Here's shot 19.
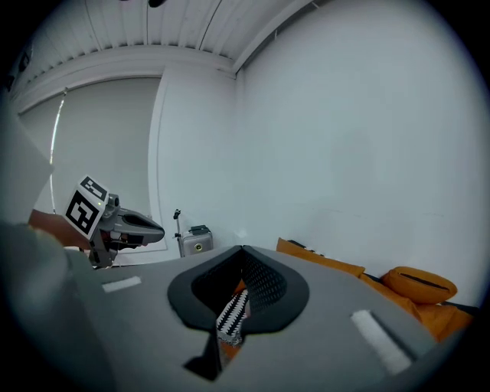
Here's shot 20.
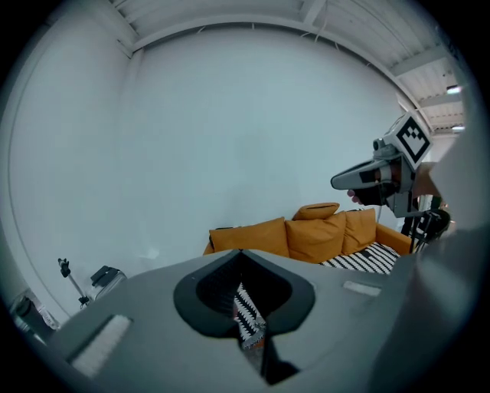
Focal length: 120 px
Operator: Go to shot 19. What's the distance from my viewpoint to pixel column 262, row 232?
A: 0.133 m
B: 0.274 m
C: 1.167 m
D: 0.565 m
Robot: C
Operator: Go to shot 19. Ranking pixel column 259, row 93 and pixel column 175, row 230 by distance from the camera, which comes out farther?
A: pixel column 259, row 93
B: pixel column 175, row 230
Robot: B
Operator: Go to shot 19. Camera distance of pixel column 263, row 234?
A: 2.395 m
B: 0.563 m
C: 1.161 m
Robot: C
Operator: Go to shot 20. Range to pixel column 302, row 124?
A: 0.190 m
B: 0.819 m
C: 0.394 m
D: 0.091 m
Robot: B
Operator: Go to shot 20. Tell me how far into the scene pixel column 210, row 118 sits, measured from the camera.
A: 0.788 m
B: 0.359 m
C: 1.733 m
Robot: A
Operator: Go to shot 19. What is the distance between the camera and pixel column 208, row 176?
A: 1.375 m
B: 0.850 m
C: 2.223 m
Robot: A
